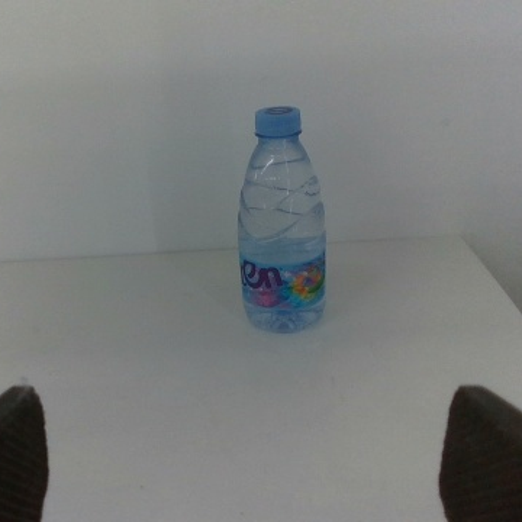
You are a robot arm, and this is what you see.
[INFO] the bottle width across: 6.3cm.
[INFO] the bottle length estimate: 16.6cm.
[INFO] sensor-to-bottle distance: 46.7cm.
